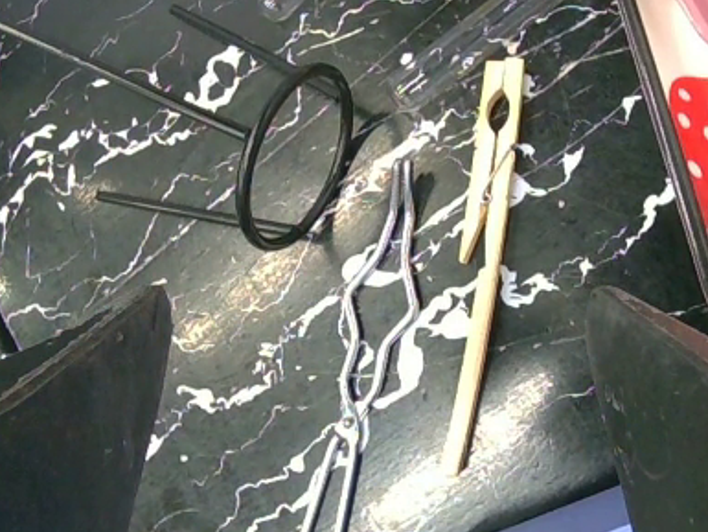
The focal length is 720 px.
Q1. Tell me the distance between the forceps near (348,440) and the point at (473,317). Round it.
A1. 8 centimeters

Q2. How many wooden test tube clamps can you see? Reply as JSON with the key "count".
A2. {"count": 1}

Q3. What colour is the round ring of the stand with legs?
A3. Black

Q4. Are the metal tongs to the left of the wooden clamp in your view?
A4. Yes, the metal tongs are to the left of the wooden clamp.

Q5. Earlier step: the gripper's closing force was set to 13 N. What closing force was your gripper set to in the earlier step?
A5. The closing force was set to 13 N.

